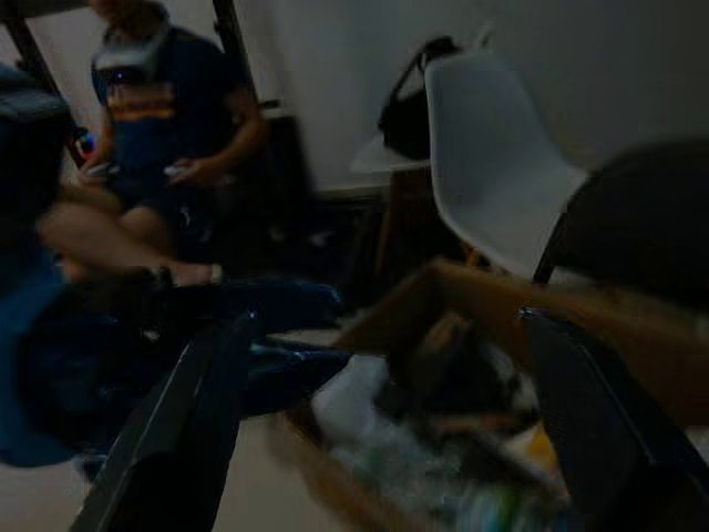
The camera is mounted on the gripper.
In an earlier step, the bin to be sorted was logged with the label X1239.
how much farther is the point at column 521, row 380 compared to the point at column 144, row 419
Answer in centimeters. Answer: 40.1
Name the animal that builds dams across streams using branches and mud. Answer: Beavers build dams across streams using branches and mud.
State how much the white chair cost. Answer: I can't tell the white chair's price from the photo.
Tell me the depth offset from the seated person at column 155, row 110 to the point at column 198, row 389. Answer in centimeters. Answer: -106.9
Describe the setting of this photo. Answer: A dim, cluttered indoor room
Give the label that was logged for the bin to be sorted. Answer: X1239
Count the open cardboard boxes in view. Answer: There is one open cardboard box.
